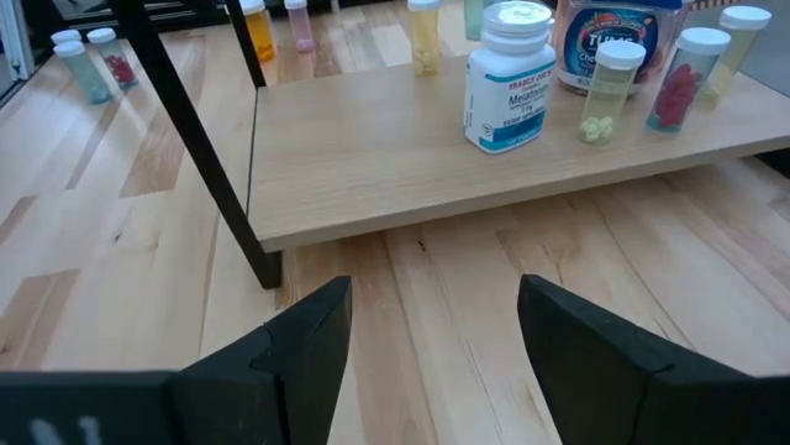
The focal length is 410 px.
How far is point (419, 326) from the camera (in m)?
0.239
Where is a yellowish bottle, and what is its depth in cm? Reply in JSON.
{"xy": [424, 32], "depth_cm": 34.0}
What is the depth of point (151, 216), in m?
0.319
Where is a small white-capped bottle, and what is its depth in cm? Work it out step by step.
Pixel: (511, 66)
Opposite edges: (466, 74), (551, 79)
Size in pixels = sqrt((551 - 466)^2 + (79 - 74)^2) = 85 px
Real size ≈ 5.3 cm
Depth = focal length * real size / size in pixels = 410 * 5.3 / 85 = 25.6 cm
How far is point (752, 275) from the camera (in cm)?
25.1
